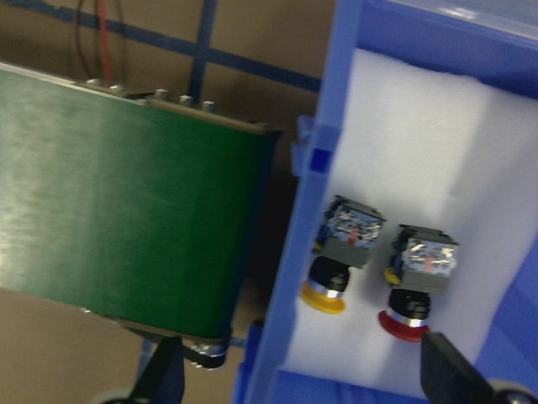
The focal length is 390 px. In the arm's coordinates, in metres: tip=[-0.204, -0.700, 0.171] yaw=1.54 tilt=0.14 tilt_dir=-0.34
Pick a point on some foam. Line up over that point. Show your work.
Foam: pixel (438, 151)
Going straight down, the gripper lands at: (297, 304)
Offset right in the picture: about 0.101 m
Offset up in the picture: about 0.061 m
Picture right, in the arm's axes = (cos(yaw), sin(yaw)) = (cos(1.54), sin(1.54)) = (0.031, 1.000)
Picture up, in the arm's axes = (-sin(yaw), cos(yaw)) = (-1.000, 0.031)
Move = offset right * picture right + offset up * picture up = 0.101 * (0.031, 1.000) + 0.061 * (-1.000, 0.031) = (-0.058, 0.103) m
New position = tip + move = (-0.204, -0.700) + (-0.058, 0.103) = (-0.262, -0.597) m
Distance to move = sqrt((-0.058)^2 + 0.103^2) = 0.118 m
Lined up already (within 0.02 m)? 0.118 >= 0.02, so no
